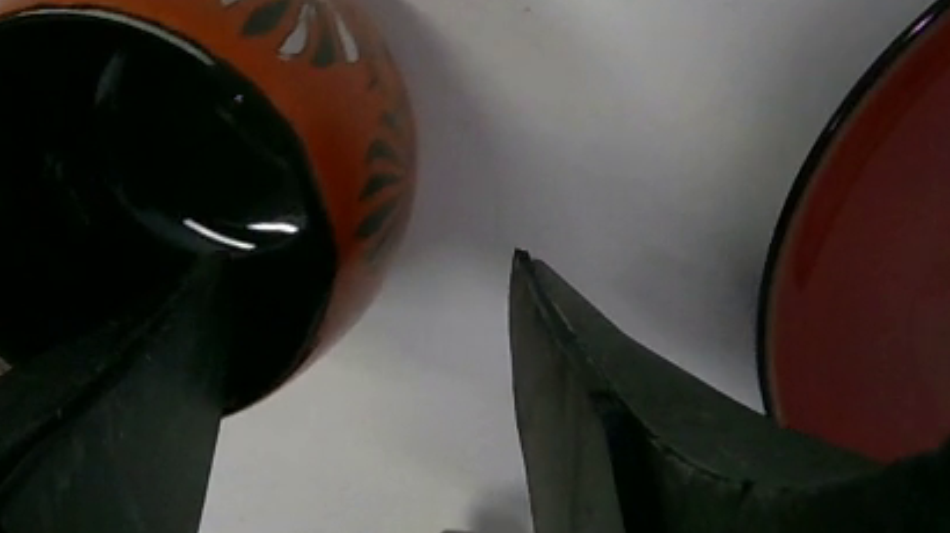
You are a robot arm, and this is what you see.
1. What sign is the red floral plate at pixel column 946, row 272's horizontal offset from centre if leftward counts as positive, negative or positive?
negative
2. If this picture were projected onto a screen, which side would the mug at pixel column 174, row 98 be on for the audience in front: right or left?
left
